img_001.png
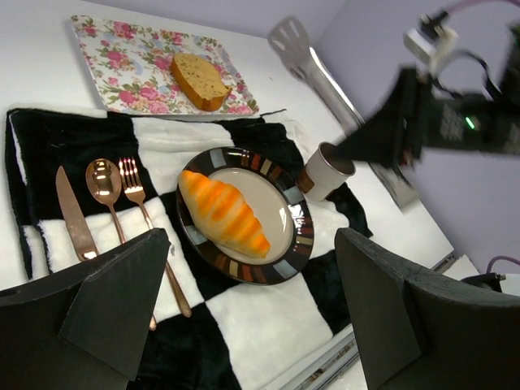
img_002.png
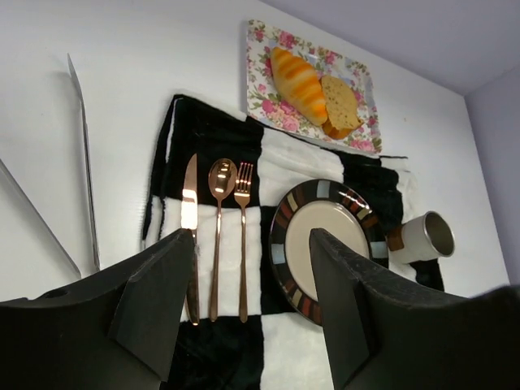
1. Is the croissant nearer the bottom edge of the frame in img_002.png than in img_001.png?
No.
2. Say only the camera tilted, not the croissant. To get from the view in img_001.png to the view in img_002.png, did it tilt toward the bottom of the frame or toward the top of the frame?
Toward the bottom of the frame.
